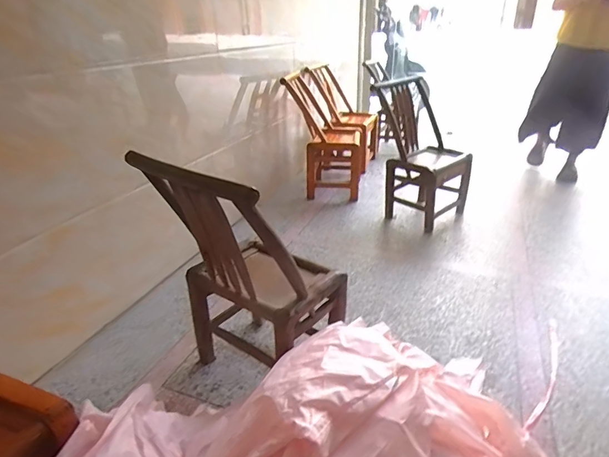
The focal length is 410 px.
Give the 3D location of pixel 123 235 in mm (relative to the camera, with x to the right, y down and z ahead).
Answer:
(-588, 22, 1346)

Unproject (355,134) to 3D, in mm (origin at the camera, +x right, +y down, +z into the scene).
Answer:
(280, -523, 2290)

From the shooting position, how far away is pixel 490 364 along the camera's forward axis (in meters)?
1.185

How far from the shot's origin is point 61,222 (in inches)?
45.10

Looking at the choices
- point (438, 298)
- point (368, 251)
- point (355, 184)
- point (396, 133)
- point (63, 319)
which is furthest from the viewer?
point (355, 184)

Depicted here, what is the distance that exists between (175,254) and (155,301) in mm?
197

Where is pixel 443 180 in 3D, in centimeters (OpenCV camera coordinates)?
(61.6, -21.2, 184.1)

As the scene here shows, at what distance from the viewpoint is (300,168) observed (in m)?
2.557

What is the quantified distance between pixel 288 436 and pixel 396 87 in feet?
5.209

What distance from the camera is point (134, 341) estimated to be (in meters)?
1.264

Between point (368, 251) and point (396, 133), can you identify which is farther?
point (396, 133)

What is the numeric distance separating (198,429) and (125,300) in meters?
0.681

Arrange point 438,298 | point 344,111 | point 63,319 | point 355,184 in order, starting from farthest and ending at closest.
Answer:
point 344,111 > point 355,184 > point 438,298 > point 63,319

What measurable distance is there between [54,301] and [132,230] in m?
0.343

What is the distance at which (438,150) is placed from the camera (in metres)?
1.948

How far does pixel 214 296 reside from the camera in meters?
1.377

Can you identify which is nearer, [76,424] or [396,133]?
[76,424]

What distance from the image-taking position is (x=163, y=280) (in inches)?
59.38

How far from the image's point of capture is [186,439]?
0.797 m

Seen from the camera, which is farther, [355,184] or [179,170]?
[355,184]

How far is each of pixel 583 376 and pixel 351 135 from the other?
1.571 meters

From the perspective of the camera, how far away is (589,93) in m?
2.224

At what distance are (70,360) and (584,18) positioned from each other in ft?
8.383
